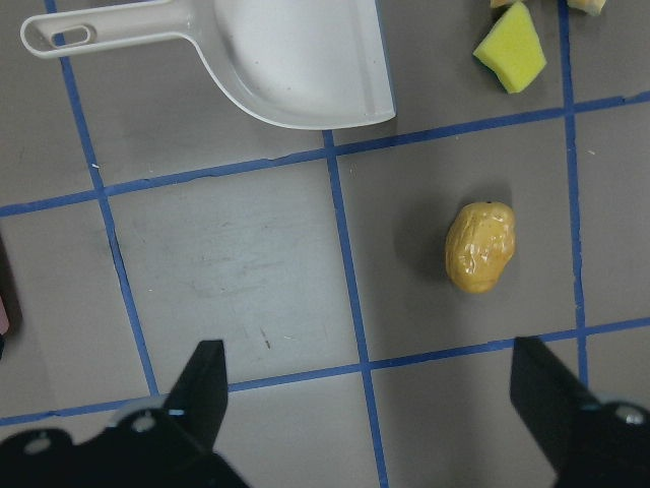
Operator: Swinging the camera to the left, is the golden-brown potato lost from view later or earlier than the middle of the current shot?
Robot: earlier
Operator: In OpenGL-style texture coordinates with v = 0 at the bottom of the image, which has the greater v, the cream-white dustpan or the golden-brown potato?
Robot: the cream-white dustpan
Operator: Pushing the golden-brown potato rightward: does that bring it nearer the image centre?
Robot: no
